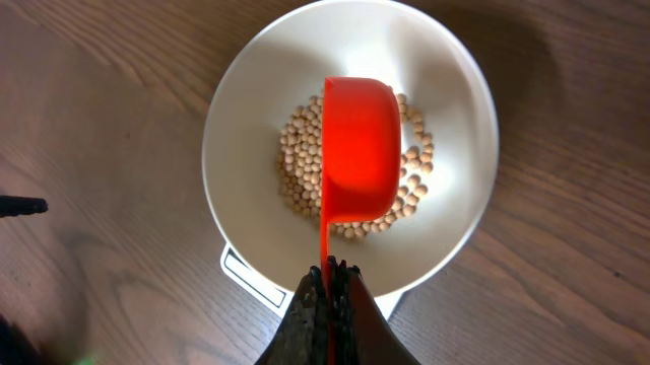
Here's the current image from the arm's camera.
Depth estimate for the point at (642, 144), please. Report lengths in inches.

About 8.3 in from the camera.

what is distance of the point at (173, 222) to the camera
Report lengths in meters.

Roughly 0.350 m from the viewpoint.

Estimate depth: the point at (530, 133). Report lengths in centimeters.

The camera is 23.4 cm from the point at (530, 133).

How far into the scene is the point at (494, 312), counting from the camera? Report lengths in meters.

Roughly 0.238 m.

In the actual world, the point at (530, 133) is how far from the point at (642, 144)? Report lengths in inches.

I get 2.5 in.

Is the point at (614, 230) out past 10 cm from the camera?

Yep

